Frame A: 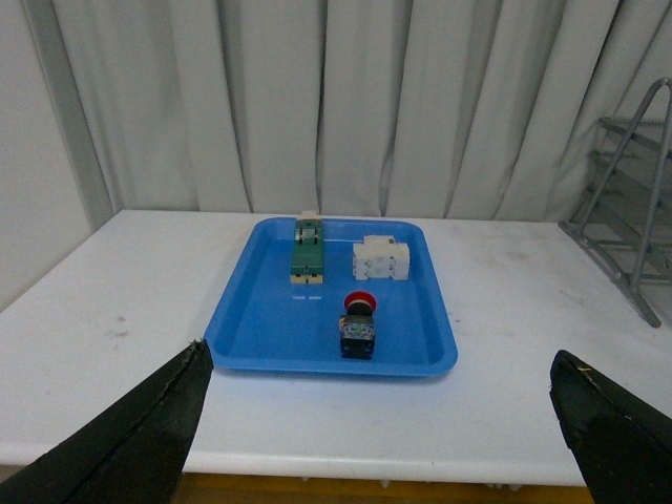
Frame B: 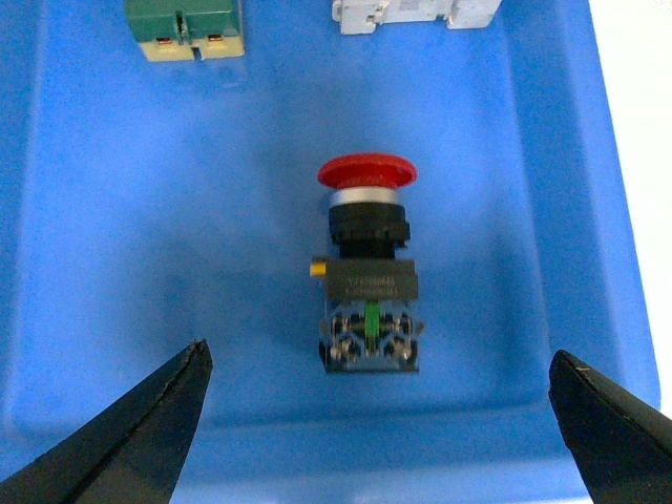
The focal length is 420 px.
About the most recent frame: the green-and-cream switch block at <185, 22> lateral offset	left 0.069 m
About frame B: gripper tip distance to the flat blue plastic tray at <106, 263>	0.131 m
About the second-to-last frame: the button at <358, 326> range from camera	0.447 m
